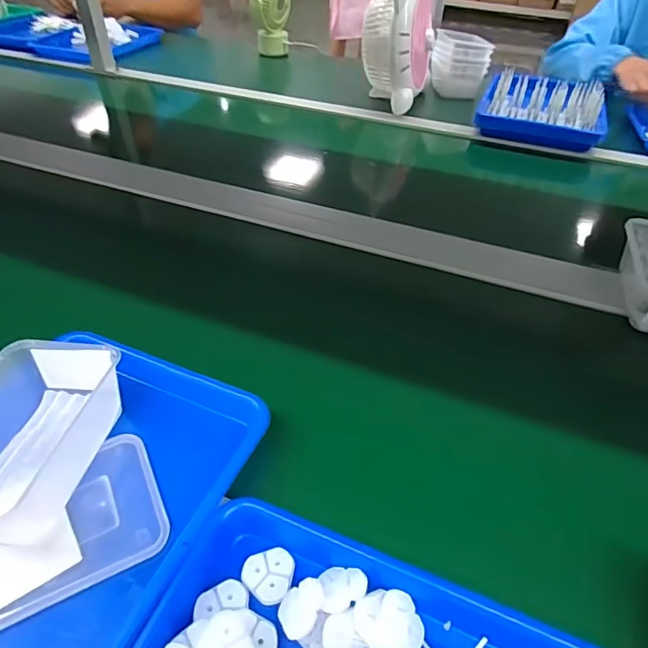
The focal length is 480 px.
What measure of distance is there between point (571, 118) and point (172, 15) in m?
1.487

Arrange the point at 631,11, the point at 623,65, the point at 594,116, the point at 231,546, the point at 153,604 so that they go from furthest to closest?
1. the point at 631,11
2. the point at 623,65
3. the point at 594,116
4. the point at 231,546
5. the point at 153,604

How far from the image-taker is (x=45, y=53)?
135.1 centimetres

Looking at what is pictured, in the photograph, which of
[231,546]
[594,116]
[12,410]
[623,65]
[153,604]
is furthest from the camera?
[623,65]

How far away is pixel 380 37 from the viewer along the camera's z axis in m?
1.020

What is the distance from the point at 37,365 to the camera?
44.8 centimetres

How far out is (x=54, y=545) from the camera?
0.369 m

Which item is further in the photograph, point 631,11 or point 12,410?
point 631,11

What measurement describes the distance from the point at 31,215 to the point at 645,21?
1.643 meters

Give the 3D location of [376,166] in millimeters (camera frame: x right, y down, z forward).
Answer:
(133, -401, 1210)

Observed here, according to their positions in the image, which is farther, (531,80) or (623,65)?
(623,65)

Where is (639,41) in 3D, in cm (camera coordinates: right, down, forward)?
(80.5, -72.1, 121.5)

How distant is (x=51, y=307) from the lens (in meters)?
1.436

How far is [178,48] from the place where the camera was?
1.878m

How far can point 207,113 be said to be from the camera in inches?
83.33

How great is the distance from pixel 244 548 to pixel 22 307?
4.121 feet

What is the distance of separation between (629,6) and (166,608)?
159.3cm

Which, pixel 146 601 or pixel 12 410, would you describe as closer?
pixel 146 601

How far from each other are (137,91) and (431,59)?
1.200 meters

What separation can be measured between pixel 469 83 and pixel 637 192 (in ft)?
2.185

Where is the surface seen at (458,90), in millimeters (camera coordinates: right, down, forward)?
(327, -570, 1161)

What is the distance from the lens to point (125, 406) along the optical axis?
457 millimetres

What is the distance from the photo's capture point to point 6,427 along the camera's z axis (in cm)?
42.4
